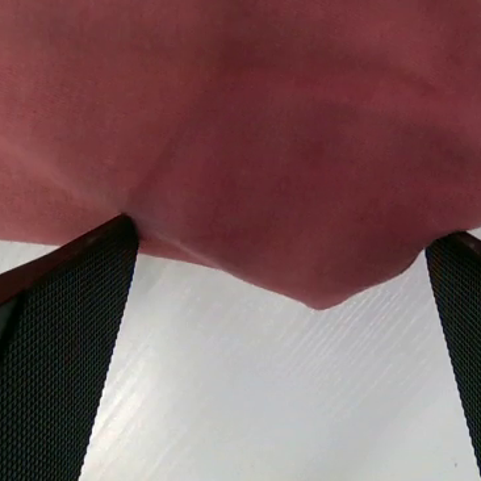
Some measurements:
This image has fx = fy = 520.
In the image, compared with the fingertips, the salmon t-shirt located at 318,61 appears higher.
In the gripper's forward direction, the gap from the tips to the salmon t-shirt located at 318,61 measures 2.2 centimeters.
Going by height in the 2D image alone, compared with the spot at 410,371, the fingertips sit higher.
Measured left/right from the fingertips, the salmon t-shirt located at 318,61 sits 1.1 centimeters to the right.
